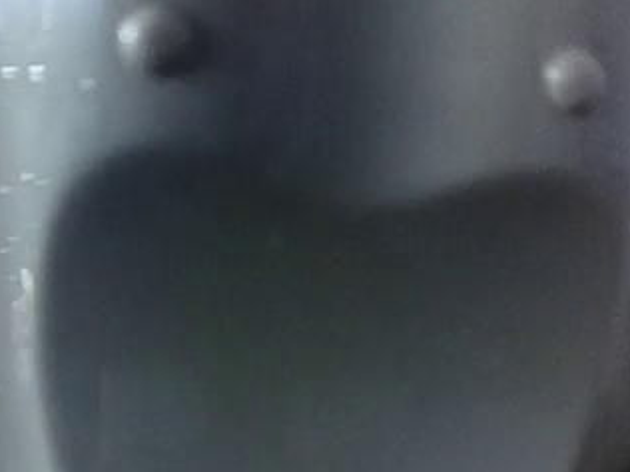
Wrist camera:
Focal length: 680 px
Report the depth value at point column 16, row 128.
4 centimetres
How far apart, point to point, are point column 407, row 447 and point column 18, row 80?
3 centimetres
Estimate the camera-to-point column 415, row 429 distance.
4 centimetres
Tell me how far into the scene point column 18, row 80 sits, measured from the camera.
3 centimetres
